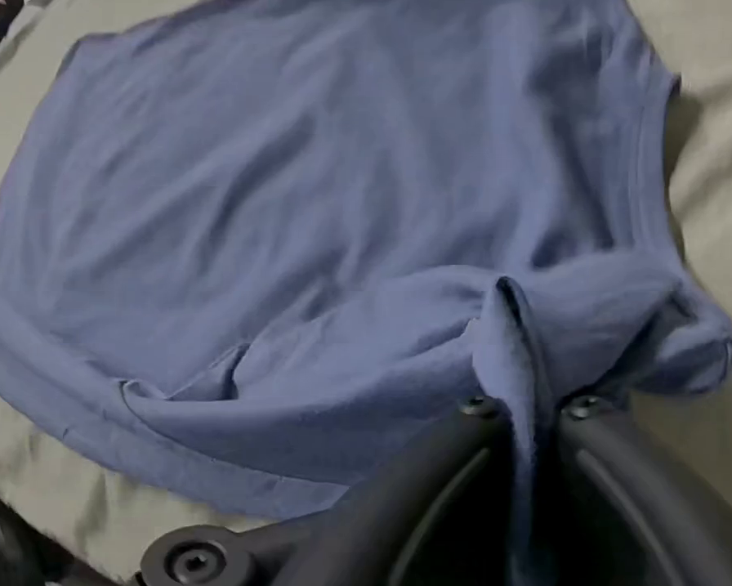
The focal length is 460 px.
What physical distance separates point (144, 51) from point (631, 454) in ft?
1.823

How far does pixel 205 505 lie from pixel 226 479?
0.026 metres

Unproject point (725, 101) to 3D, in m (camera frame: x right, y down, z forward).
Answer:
(0.202, -0.106, 0.192)

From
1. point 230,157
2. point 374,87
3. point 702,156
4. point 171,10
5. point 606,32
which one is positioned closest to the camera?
point 702,156

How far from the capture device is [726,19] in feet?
0.679

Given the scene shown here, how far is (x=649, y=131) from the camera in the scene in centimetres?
19.6

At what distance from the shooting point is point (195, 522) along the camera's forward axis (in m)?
0.230

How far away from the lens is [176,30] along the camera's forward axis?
43.8 centimetres

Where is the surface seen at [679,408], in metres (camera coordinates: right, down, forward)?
(0.124, 0.055, 0.162)

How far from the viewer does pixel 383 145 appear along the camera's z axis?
0.884ft

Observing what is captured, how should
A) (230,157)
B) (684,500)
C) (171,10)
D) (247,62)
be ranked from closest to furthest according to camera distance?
(684,500) < (230,157) < (247,62) < (171,10)

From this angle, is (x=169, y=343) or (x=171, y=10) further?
(x=171, y=10)

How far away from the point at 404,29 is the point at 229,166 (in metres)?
0.159

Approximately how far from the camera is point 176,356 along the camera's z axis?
0.885 feet

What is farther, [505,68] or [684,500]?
[505,68]

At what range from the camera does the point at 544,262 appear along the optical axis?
0.198 m

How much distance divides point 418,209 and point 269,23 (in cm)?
26.1

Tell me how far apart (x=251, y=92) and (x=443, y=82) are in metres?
0.156

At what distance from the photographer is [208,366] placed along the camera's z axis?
255mm

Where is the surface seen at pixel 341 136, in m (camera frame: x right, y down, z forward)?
(-0.018, -0.096, 0.284)

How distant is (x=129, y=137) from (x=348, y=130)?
8.98 inches

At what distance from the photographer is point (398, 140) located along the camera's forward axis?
0.266m

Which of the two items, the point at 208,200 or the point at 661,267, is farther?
the point at 208,200
